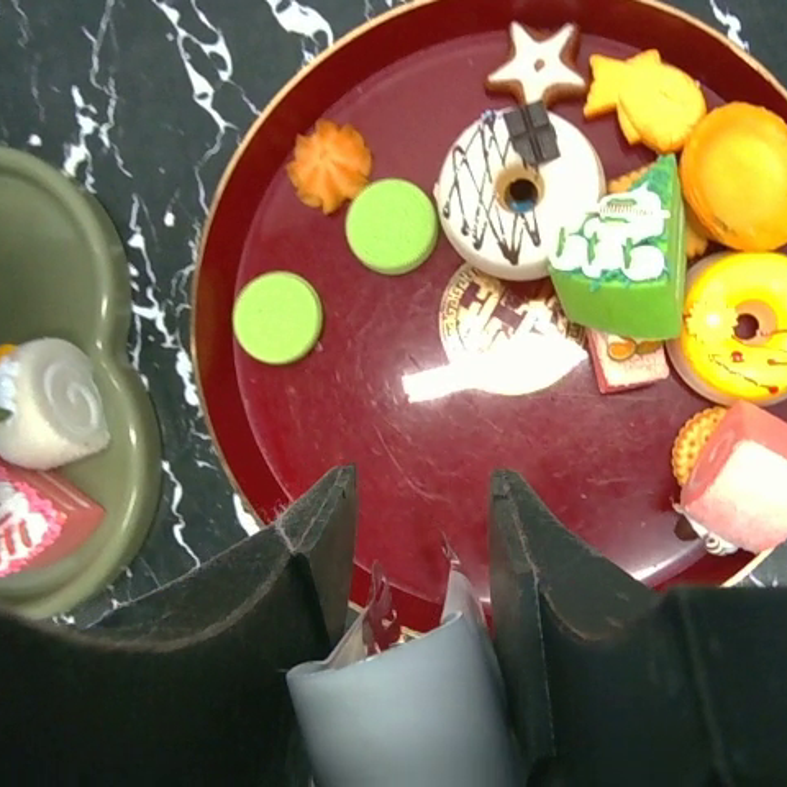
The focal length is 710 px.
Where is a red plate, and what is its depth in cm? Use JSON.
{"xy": [320, 413], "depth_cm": 35.0}
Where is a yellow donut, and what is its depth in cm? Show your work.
Pixel: (750, 351)
Opposite edges: (750, 253), (750, 400)
Apparent size = 400 - 253 = 147 px
True size ~ 6.2 cm
Depth = focal length * true size / apparent size = 710 * 6.2 / 147 = 29.9 cm
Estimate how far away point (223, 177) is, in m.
0.335
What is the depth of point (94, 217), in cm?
35.8
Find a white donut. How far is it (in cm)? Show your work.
Pixel: (502, 238)
Opposite edges: (451, 146), (564, 224)
Apparent size = sqrt((564 - 451)**2 + (224 - 146)**2) = 137 px
True size ~ 5.4 cm
Depth = focal length * true size / apparent size = 710 * 5.4 / 137 = 28.0 cm
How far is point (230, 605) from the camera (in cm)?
7.9
